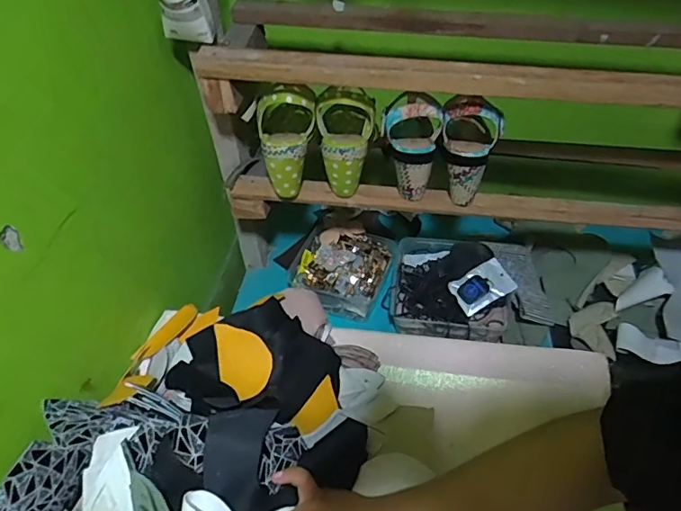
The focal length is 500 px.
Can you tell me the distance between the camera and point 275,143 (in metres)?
0.67

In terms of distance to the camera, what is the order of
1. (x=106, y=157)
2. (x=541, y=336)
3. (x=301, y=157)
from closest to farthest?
(x=106, y=157) < (x=301, y=157) < (x=541, y=336)

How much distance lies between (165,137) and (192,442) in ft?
1.43

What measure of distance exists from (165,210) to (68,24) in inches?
10.60

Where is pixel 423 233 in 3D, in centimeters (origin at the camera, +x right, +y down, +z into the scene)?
(17.0, -4.5, 101.2)

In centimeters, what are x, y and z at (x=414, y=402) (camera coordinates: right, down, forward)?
(9.2, 18.2, 61.2)

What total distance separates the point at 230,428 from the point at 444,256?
55.8cm

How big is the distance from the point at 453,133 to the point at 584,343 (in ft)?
1.33

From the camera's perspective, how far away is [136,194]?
67.9 centimetres

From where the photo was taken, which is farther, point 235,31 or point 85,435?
point 235,31

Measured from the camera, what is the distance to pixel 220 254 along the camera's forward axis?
0.88 m

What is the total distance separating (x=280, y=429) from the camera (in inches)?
18.12

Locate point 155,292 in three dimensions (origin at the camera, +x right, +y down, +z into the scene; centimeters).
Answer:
(-26.1, 5.3, 73.4)

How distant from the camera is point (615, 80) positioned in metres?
0.54

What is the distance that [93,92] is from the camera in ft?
1.92

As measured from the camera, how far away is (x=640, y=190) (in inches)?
38.72

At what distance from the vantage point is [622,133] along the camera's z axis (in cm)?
83.8

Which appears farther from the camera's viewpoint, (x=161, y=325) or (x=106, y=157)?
(x=161, y=325)

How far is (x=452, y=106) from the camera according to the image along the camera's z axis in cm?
65.5

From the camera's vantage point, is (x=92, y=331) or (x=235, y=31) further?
(x=235, y=31)

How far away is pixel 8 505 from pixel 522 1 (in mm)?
915

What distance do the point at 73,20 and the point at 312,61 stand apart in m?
0.25

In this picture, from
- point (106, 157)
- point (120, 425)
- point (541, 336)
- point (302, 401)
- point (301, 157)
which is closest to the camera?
point (120, 425)
